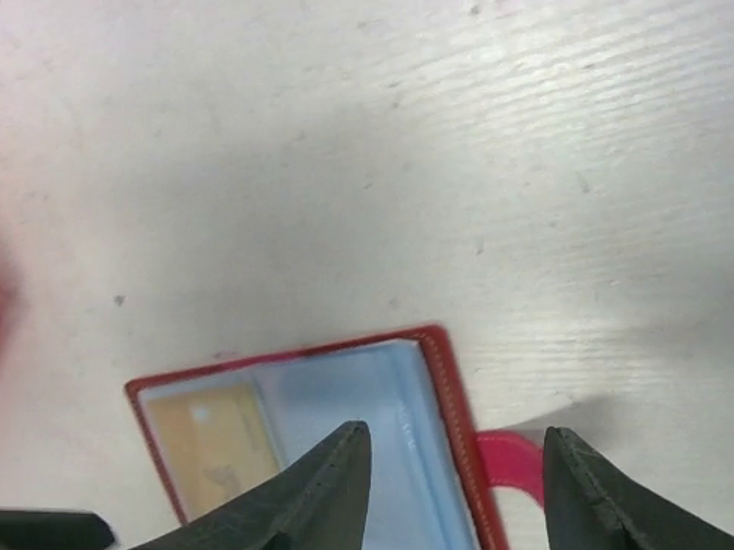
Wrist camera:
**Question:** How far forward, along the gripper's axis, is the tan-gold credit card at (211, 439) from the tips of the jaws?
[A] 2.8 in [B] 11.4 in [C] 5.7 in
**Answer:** A

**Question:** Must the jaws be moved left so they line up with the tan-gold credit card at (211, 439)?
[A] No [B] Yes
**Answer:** B

